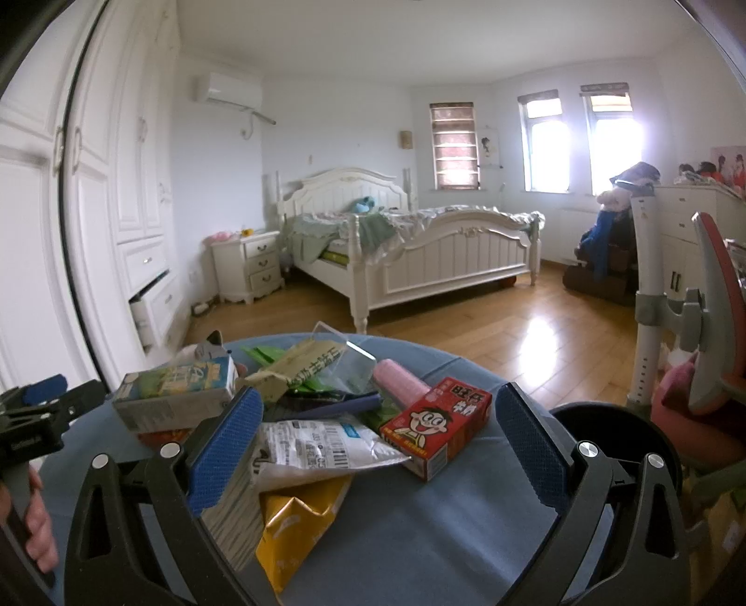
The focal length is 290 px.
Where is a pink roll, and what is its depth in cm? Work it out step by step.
Position in the image: (395, 379)
Endpoints: (387, 393), (408, 371)
Span in pixels = √((408 - 387)² + (393 - 371)²) = 30 px
True span ≈ 2.7 cm
Distance from the camera = focal length · true span / span in pixels = 290 · 2.7 / 30 = 26.1 cm
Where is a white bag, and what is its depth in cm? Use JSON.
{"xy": [293, 453], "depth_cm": 15.3}
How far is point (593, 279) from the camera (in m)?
2.051
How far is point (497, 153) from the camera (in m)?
3.332
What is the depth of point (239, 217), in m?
2.668
